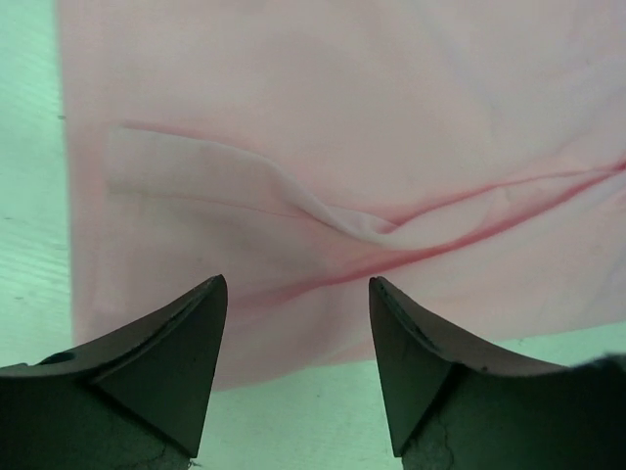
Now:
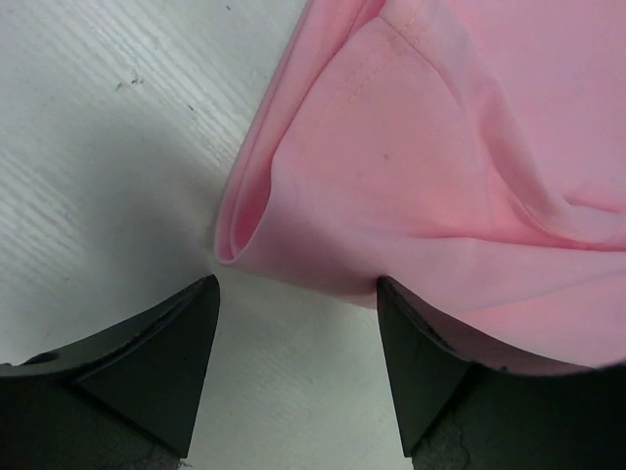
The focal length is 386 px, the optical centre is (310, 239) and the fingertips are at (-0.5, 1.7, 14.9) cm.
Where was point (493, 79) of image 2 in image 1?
[256, 160]
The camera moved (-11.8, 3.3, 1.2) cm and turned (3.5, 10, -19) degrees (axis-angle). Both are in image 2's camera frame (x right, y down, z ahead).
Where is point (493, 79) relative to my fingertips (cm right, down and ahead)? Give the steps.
In image 1: (256, 160)
Lens distortion: small
Corrected for the turn = (256, 160) rotated by (-3.5, -10, 19) degrees = (213, 157)
Shift in x = 213 − 493 = -280 px
Pixels from centre = 213 − 310 = -97 px
Depth = (focal length × move right − pixels from centre × move ahead) ÷ shift = (386 × (-11.8) − (-97) × 1.2) ÷ (-280) = (-4554.8 − (-116.4)) ÷ (-280) = -4438.4 ÷ (-280) = 15.9 cm
Right of the camera = (x − centre x) × depth ÷ focal length = (493 − 310) × 15.9 ÷ 386 = 7.5 cm
Down from the camera = (y − centre y) × depth ÷ focal length = (79 − 239) × 15.9 ÷ 386 = -6.6 cm
Offset = (right, down, depth) − fingertips = (7.5, -6.6, 15.9) − (-0.5, 1.7, 14.9) = (8.0, -8.3, 1.0) cm
Would closing now pinch that exact spot? no
